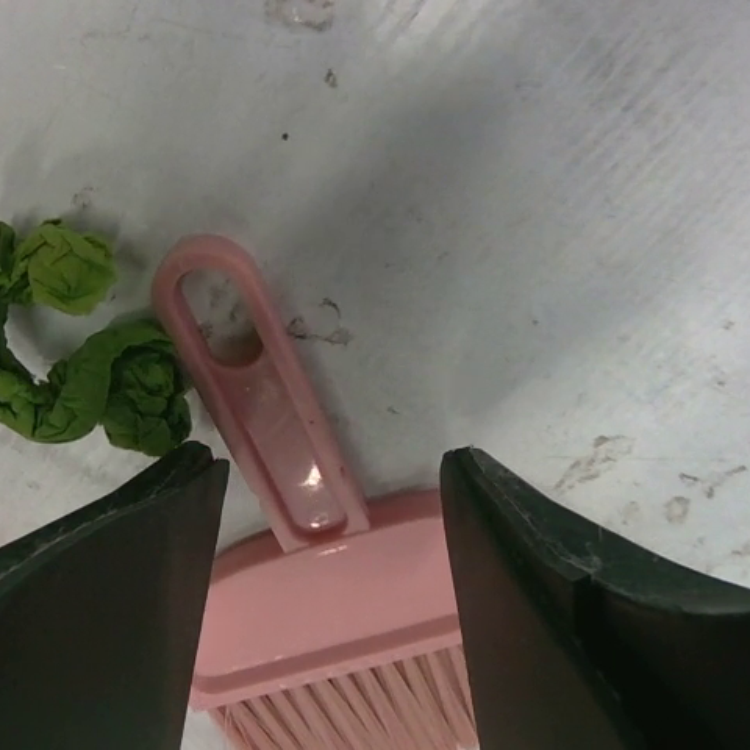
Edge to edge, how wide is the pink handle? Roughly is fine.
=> I'd say 1 in.
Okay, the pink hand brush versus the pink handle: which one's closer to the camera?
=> That would be the pink handle.
